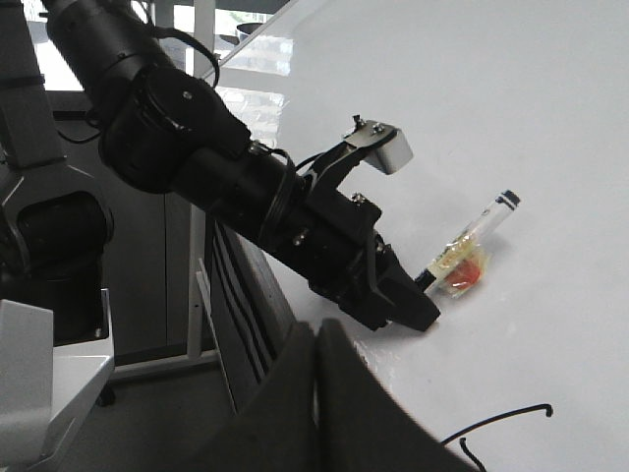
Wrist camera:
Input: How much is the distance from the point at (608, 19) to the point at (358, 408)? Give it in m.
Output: roughly 0.503 m
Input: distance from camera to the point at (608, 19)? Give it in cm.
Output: It's roughly 44.6 cm from the lens.
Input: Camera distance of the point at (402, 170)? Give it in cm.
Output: 48.5 cm.
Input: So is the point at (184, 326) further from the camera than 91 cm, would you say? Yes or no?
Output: Yes.
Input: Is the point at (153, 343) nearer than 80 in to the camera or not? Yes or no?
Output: Yes.
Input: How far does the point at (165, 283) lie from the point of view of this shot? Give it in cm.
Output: I'd say 132.9 cm.
